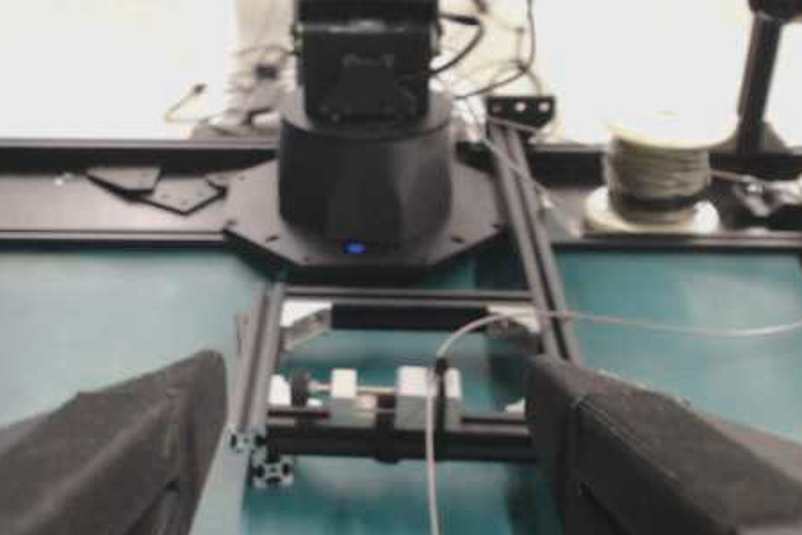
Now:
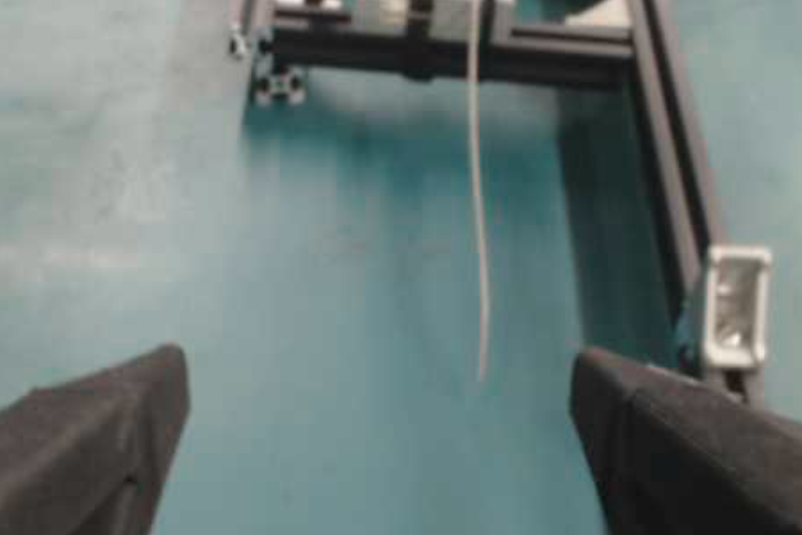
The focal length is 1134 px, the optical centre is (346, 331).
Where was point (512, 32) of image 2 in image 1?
[462, 420]
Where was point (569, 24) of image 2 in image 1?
[509, 411]
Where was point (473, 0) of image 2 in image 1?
[427, 398]
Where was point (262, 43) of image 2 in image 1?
[258, 438]
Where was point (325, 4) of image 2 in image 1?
[308, 404]
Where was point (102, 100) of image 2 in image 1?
hidden
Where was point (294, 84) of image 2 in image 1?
[285, 470]
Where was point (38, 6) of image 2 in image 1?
hidden
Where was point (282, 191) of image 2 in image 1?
out of view
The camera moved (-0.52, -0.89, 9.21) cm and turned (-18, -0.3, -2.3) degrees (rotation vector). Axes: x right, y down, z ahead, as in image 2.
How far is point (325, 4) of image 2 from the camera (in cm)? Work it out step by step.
Match in image 1: (308, 404)
Lens distortion: small
Without the rotation = (308, 404) rotated by (18, 0.3, 2.3) degrees = (317, 40)
Parallax in y = 40 - 4 = 36 px
Pixels from centre = 40 - 331 = -291 px
Depth = (focal length * move down - pixels from centre * move ahead) / parallax = (1134 * (-0.89) - (-291) * 9.21) / 36 = (-1009.26 - (-2680.11)) / 36 = 1670.85 / 36 = 46.4 cm
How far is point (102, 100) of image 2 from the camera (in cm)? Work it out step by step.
Match in image 1: hidden, so can't triangulate
Depth by eye ≈ 48.1 cm
